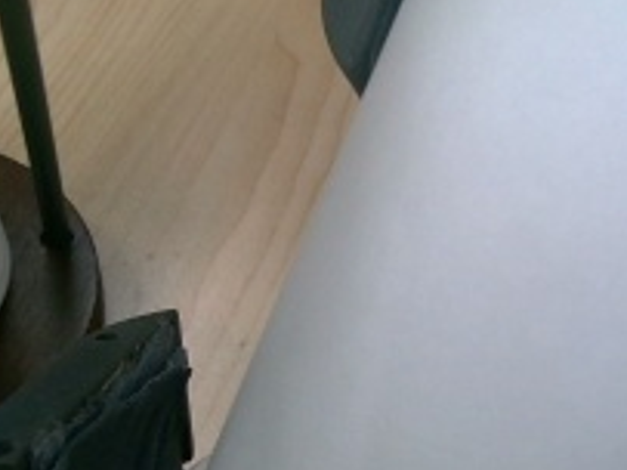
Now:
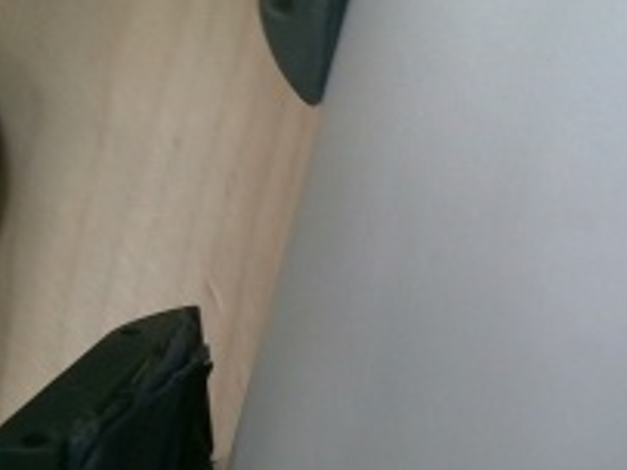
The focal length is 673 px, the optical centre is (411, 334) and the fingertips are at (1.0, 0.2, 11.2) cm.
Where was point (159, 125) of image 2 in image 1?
[231, 327]
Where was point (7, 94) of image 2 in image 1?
[117, 288]
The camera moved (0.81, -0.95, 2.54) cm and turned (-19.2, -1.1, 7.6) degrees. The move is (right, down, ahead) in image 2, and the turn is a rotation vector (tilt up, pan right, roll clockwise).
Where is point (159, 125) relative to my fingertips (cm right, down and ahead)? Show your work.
In image 1: (231, 327)
Lens distortion: small
Without the rotation = (231, 327) rotated by (19.2, 1.1, -7.6) degrees = (220, 118)
Parallax in x = 220 - 159 = 61 px
Pixels from centre = 220 - 411 = -191 px
Depth = (focal length * move right - pixels from centre * move ahead) / parallax = (673 * 0.81 - (-191) * 2.54) / 61 = (545.13 - (-485.14)) / 61 = 1030.27 / 61 = 16.9 cm
Right of the camera = (x - centre x) * depth / focal length = (159 - 411) * 16.9 / 673 = -6.3 cm
Down from the camera = (y - centre y) * depth / focal length = (125 - 334) * 16.9 / 673 = -5.2 cm
Offset = (right, down, depth) - fingertips = (-6.3, -5.2, 16.9) - (1.0, 0.2, 11.2) = (-7.3, -5.4, 5.7) cm
Between the fingers? no
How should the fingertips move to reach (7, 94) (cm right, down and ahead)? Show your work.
In image 1: (117, 288)
Lens distortion: small
Without the rotation = (117, 288) rotated by (19.2, 1.1, -7.6) degrees = (92, 92)
Parallax in x = 92 - 7 = 85 px
Pixels from centre = 92 - 411 = -319 px
Depth = (focal length * move right - pixels from centre * move ahead) / parallax = (673 * 0.81 - (-319) * 2.54) / 85 = (545.13 - (-810.26)) / 85 = 1355.39 / 85 = 15.9 cm
Right of the camera = (x - centre x) * depth / focal length = (7 - 411) * 15.9 / 673 = -9.5 cm
Down from the camera = (y - centre y) * depth / focal length = (94 - 334) * 15.9 / 673 = -5.7 cm
Offset = (right, down, depth) - fingertips = (-9.5, -5.7, 15.9) - (1.0, 0.2, 11.2) = (-10.5, -5.9, 4.7) cm
Between the fingers? no
